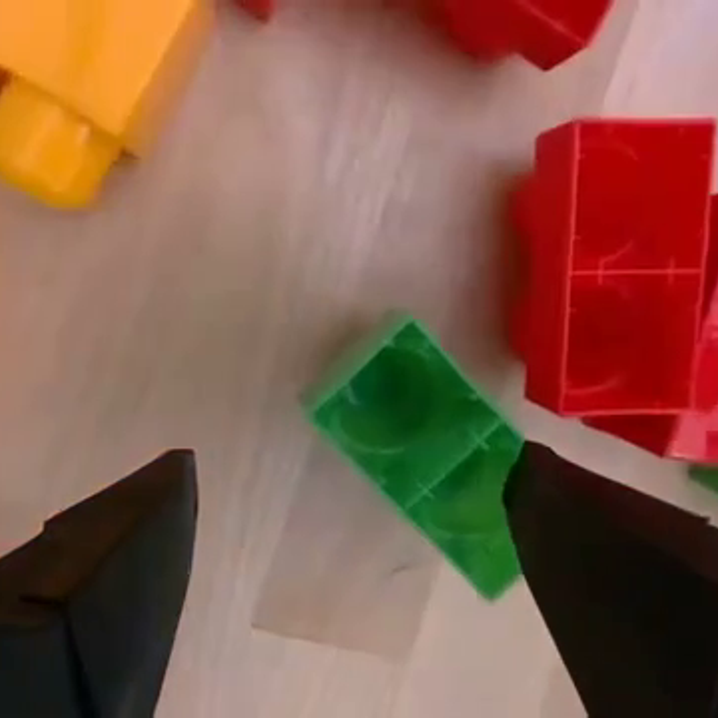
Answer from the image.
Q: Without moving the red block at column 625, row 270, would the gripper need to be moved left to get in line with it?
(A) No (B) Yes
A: (A)
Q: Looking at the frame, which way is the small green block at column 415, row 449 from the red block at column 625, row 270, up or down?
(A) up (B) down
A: (B)
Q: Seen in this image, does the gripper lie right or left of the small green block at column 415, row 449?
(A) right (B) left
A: (B)
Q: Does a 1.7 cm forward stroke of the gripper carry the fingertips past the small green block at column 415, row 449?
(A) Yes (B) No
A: (B)
